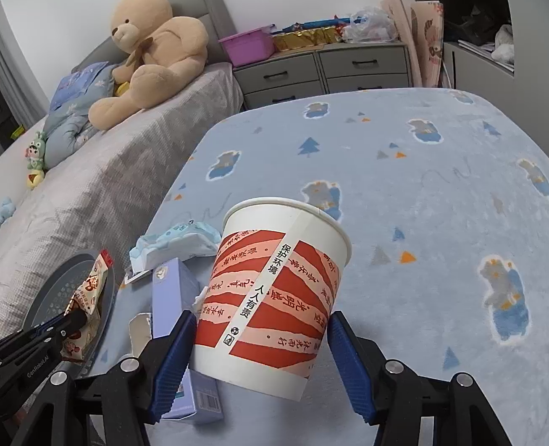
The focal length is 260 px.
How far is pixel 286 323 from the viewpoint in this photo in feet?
0.297

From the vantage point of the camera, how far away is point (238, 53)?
1.149 m

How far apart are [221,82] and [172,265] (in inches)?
46.22

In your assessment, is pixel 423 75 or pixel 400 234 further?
pixel 423 75

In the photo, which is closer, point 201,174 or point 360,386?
point 360,386

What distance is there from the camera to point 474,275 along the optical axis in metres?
0.178

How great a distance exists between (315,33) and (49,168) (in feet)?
6.077

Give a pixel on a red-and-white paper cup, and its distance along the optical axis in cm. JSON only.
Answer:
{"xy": [275, 292], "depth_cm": 9.5}

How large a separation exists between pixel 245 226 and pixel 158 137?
798 mm

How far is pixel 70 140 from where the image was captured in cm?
108.8

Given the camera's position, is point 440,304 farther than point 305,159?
No

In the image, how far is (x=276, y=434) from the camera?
14.0 cm

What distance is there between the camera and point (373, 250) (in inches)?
9.14

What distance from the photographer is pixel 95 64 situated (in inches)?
45.19

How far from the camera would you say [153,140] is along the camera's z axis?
738 millimetres

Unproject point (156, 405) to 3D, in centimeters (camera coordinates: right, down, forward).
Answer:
(-3.4, 5.1, 5.4)

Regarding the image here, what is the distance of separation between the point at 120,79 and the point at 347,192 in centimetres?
165.1

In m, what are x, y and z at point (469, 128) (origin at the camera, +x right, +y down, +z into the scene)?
(0.338, -0.174, 0.333)

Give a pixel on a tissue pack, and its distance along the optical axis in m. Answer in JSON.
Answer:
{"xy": [178, 242], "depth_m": 0.251}
